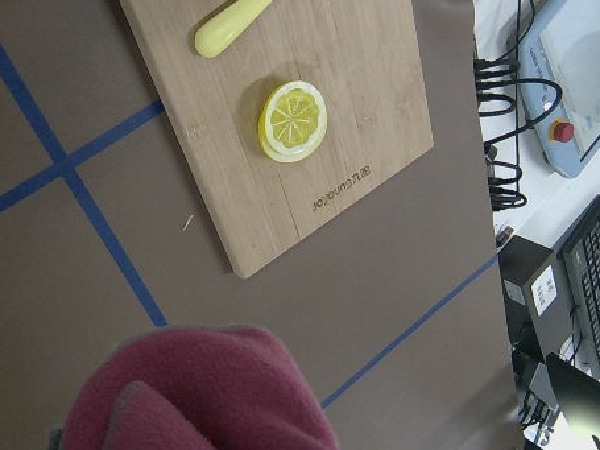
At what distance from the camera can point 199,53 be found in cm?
42.2

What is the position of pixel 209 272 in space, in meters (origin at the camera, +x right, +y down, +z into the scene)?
(-0.077, 0.040, 0.516)

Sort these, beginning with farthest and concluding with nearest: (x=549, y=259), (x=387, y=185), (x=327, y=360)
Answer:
(x=549, y=259) → (x=327, y=360) → (x=387, y=185)

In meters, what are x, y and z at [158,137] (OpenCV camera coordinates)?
(-0.104, -0.064, 0.445)

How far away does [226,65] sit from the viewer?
0.440 meters

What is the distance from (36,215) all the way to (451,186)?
441 millimetres

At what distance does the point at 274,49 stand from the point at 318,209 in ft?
0.497

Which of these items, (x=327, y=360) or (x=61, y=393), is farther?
(x=327, y=360)

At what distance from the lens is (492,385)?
0.905 m

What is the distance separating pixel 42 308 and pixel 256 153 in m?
0.198

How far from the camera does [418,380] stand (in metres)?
0.778

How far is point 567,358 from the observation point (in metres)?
1.257

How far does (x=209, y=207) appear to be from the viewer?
0.484 m

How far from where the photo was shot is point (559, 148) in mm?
933

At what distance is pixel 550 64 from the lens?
847mm

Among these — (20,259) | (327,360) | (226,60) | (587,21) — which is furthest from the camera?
(587,21)

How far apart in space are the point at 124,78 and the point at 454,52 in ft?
1.111

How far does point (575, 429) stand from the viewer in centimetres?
103.9

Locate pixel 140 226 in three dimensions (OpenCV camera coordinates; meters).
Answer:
(-0.121, 0.001, 0.460)

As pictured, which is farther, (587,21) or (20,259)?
(587,21)

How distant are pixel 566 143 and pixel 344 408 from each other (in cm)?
53.3

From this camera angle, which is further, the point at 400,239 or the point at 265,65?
the point at 400,239

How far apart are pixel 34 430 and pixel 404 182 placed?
15.95 inches
